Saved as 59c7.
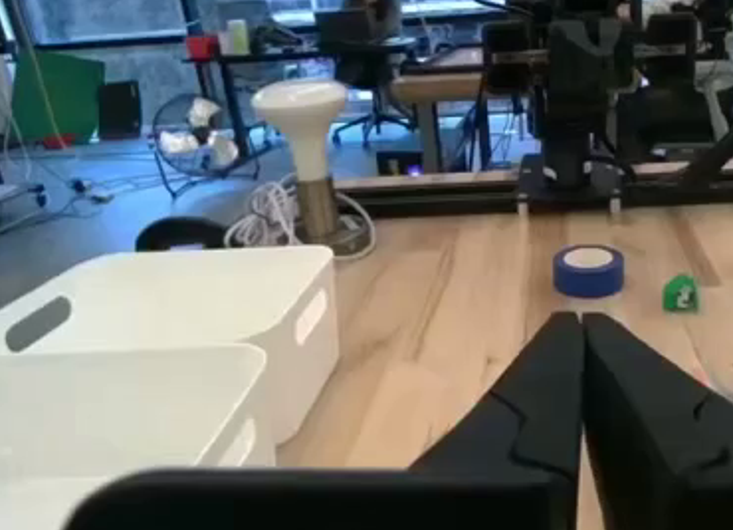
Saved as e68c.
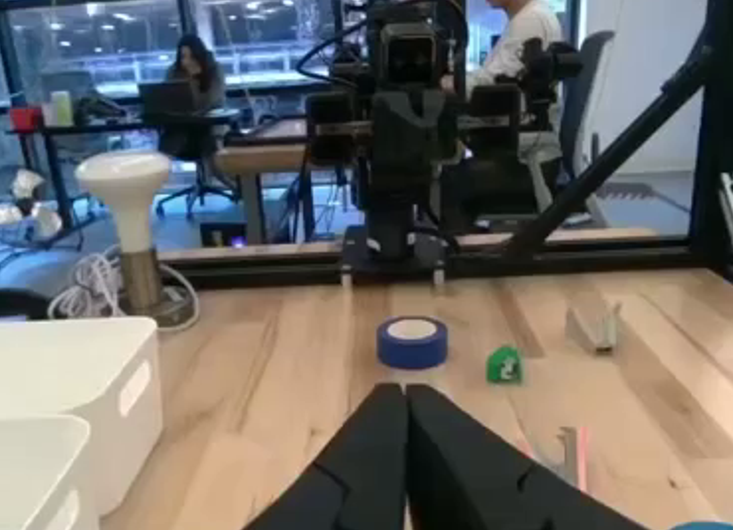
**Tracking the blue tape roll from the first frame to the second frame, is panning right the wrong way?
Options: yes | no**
yes

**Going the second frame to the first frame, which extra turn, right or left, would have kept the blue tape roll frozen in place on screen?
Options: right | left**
right

